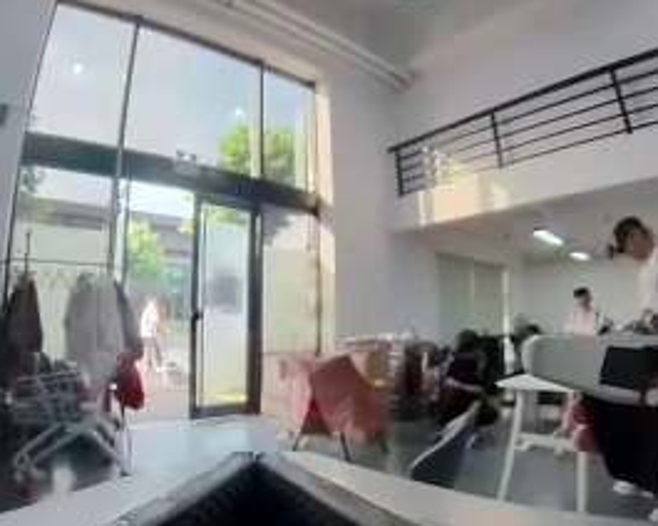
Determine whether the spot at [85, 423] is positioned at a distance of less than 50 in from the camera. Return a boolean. false
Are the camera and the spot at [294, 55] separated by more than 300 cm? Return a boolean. true
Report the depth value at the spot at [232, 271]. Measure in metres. 4.08
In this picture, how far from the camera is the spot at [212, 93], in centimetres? 412
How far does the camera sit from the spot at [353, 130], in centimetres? 530
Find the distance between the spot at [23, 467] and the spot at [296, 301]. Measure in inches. 135
